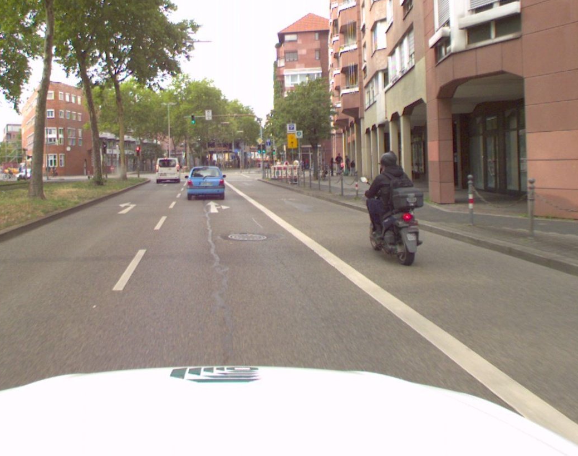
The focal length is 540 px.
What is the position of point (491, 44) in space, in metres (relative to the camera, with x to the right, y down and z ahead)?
(4.70, -4.38, 13.36)

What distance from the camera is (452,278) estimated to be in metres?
7.40

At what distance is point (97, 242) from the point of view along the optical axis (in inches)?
390

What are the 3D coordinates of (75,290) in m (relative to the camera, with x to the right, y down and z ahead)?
(-2.60, 0.73, 6.29)

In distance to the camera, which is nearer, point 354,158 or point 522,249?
point 522,249

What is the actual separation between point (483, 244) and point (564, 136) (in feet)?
12.2

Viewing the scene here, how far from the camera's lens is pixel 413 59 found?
2126 cm

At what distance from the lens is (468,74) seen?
14.1 meters

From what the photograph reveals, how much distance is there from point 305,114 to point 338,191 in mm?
15360

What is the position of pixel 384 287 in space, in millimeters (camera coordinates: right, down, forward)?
(1065, 663, 6843)

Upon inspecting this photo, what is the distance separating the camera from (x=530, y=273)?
7860mm

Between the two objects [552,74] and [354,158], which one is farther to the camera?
[354,158]

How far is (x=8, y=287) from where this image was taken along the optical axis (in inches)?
248

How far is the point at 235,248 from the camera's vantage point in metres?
9.55

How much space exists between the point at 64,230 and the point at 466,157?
1746cm

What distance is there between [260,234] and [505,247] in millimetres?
4462

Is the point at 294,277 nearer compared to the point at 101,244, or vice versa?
the point at 294,277

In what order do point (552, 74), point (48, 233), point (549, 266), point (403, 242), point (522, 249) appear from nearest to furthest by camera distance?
1. point (403, 242)
2. point (549, 266)
3. point (522, 249)
4. point (48, 233)
5. point (552, 74)

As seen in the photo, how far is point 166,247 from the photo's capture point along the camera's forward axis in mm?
9515

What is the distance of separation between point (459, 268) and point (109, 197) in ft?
59.3

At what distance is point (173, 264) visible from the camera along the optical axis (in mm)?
7944

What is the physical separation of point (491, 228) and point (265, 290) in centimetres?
643

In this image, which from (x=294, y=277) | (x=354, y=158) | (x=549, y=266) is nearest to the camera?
(x=294, y=277)
